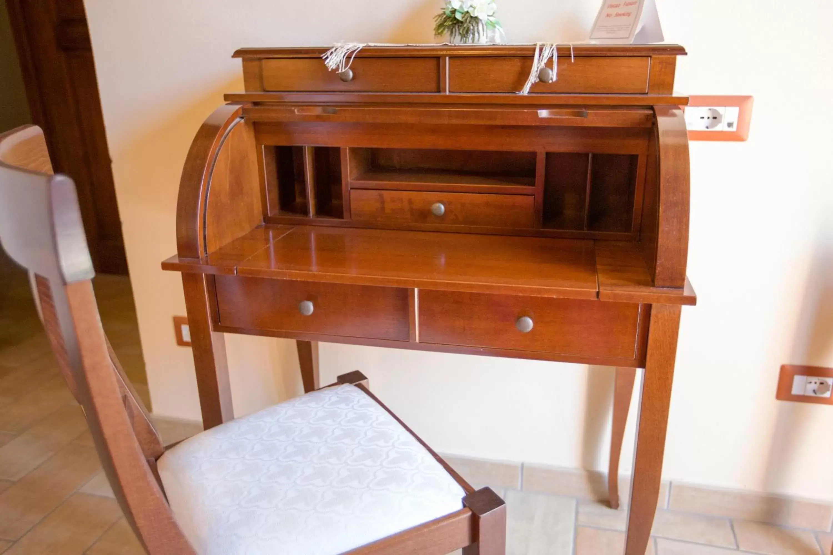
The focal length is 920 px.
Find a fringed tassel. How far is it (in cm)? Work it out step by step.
Location: (541, 63)
Opposite edges: (526, 93), (552, 44)
Size in the image = sqrt((552 - 526)^2 + (93 - 44)^2) = 55 px
True size: about 9.6 cm
Distance from the camera = focal length * true size / size in the image = 920 * 9.6 / 55 = 160.6 cm
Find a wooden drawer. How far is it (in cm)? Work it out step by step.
Location: (546, 319)
Opposite edges: (419, 314), (635, 331)
Size in the image = sqrt((635 - 419)^2 + (331 - 314)^2) = 217 px
True size: about 35.7 cm
Distance from the camera = focal length * true size / size in the image = 920 * 35.7 / 217 = 151.4 cm
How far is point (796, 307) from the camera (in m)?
1.82
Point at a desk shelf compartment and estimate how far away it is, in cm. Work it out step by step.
Location: (442, 170)
Opposite edges: (351, 168), (534, 173)
Size in the image = sqrt((534 - 351)^2 + (173 - 168)^2) = 183 px
True size: about 36.2 cm
Distance from the camera = focal length * true size / size in the image = 920 * 36.2 / 183 = 182.0 cm
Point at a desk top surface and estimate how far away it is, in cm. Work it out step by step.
Location: (441, 263)
Opposite edges: (171, 259), (691, 292)
Size in the image = sqrt((691 - 171)^2 + (292 - 259)^2) = 521 px
True size: about 88.5 cm
Distance from the camera = focal length * true size / size in the image = 920 * 88.5 / 521 = 156.3 cm
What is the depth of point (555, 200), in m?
1.78
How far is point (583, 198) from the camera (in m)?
1.76
